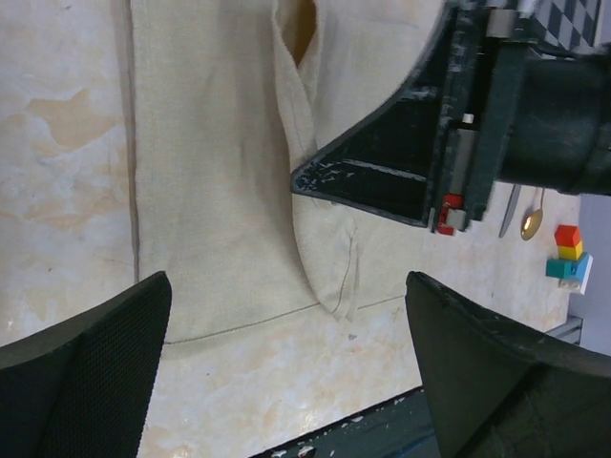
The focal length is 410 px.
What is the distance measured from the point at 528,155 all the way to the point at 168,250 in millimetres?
203

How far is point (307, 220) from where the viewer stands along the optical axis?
29.2 cm

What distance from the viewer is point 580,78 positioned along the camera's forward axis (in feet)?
0.56

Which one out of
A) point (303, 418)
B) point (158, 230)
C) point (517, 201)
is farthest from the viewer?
point (517, 201)

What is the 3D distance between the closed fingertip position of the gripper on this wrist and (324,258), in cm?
16.5

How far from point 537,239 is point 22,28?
2.123 feet

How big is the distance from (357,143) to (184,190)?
11.5 cm

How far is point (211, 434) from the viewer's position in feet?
0.97

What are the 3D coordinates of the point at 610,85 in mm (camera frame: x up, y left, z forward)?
(57, -120, 166)

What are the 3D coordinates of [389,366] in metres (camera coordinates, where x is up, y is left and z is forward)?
(-0.140, -0.084, 0.421)

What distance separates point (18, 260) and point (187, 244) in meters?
0.09

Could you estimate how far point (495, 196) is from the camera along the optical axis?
0.52 metres

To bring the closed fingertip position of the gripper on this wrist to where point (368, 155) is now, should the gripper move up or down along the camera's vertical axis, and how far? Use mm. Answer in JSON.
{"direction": "up", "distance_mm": 57}

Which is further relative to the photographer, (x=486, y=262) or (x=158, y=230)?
(x=486, y=262)

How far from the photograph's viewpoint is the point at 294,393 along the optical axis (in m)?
0.34

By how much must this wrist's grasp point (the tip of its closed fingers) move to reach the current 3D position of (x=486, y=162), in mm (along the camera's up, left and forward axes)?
(47, -82, 26)

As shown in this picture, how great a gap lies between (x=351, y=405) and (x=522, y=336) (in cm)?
33.4

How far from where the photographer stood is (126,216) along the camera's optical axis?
0.24 m

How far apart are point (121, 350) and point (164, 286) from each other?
0.04m

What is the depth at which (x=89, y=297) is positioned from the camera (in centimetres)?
23.1

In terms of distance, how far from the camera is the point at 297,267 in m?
0.32

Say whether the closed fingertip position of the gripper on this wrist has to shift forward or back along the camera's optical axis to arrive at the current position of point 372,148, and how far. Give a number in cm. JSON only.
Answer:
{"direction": "forward", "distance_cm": 6.3}

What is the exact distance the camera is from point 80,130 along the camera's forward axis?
21.8 cm

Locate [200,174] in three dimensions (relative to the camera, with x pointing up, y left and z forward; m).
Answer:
(0.036, 0.069, 0.266)

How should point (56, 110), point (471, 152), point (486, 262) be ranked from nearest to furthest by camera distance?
point (471, 152), point (56, 110), point (486, 262)

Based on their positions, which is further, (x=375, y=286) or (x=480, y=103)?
(x=375, y=286)

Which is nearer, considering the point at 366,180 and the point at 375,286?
the point at 366,180
